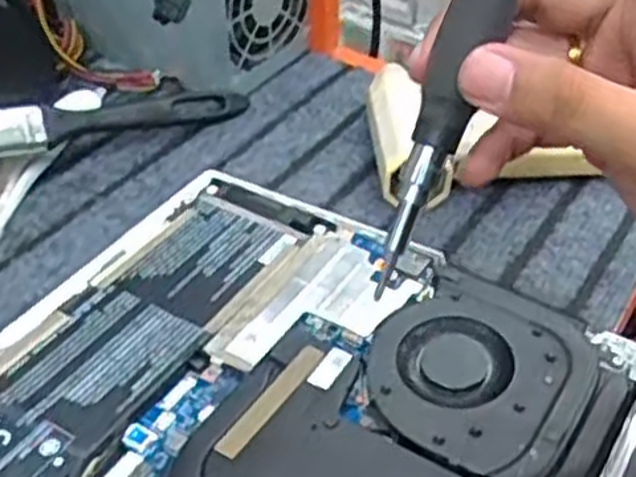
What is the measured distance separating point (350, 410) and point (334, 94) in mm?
254

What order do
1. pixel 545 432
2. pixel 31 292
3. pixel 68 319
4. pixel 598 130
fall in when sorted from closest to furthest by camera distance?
pixel 598 130 < pixel 545 432 < pixel 68 319 < pixel 31 292

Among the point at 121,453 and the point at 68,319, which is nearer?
the point at 121,453

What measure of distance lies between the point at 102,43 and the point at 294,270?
255 mm

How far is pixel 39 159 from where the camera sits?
19.74 inches

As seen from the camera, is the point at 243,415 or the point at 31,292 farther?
the point at 31,292

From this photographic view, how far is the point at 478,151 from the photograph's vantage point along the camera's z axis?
0.297 meters

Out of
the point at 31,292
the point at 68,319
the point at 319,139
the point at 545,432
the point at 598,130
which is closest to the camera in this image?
the point at 598,130

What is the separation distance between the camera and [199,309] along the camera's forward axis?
404mm

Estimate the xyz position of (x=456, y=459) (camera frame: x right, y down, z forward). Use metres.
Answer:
(0.052, 0.083, 0.341)

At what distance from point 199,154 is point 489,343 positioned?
8.67 inches

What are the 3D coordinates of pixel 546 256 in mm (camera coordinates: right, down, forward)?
(116, 9, 453)

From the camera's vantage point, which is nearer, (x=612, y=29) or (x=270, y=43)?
(x=612, y=29)

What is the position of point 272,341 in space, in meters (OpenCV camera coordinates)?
(-0.019, 0.043, 0.392)

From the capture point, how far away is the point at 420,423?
354 millimetres

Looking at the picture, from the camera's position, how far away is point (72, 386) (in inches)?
14.82

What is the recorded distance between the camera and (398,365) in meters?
0.374

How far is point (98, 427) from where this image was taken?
0.362 metres

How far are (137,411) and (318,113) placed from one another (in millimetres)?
242

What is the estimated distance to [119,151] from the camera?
0.528m

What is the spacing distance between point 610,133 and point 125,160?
33.3cm

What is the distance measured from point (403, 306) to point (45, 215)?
0.659 ft

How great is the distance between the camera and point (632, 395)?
14.47 inches
